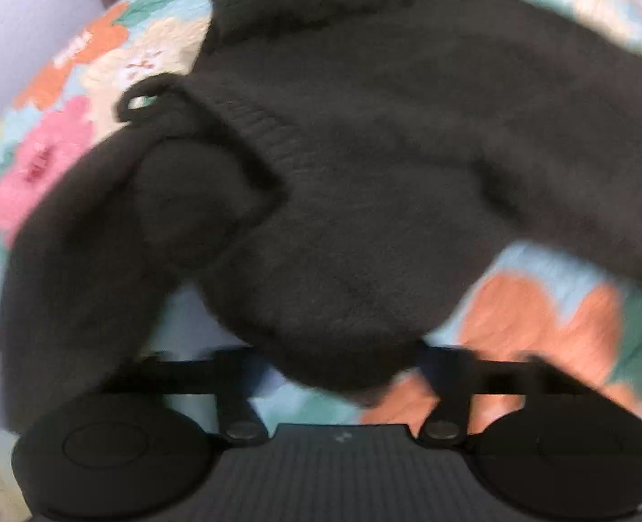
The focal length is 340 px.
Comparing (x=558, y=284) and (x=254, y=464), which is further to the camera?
(x=558, y=284)

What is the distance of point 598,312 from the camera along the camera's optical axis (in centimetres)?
13.2

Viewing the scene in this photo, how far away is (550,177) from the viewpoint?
0.142m

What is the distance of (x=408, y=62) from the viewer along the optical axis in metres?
0.167

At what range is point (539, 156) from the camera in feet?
0.475

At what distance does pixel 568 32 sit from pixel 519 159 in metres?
0.189

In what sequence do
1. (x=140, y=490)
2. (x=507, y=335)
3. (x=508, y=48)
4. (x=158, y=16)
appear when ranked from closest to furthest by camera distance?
(x=140, y=490) → (x=507, y=335) → (x=508, y=48) → (x=158, y=16)

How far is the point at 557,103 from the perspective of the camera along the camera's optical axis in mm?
159

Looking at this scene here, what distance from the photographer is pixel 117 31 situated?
0.252 m

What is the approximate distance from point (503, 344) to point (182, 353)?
0.513 feet

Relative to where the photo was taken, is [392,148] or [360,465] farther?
[392,148]

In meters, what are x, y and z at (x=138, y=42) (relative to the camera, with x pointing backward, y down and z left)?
(-0.240, -0.210, 0.181)

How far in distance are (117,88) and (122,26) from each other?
0.124 meters

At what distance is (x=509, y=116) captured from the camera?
0.505 ft

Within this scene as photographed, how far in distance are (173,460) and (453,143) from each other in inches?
6.42

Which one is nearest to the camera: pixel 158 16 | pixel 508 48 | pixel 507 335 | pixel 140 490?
pixel 140 490

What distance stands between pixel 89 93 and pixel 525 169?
0.346 metres

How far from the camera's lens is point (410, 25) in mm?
179

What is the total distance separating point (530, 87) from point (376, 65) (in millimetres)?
101

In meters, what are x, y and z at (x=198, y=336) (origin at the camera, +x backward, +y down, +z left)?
(-0.160, 0.038, 0.063)

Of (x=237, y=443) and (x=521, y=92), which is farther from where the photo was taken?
(x=521, y=92)

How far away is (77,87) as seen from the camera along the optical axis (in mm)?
232

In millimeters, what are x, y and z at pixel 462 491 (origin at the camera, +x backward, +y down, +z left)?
(-42, 38, -22)
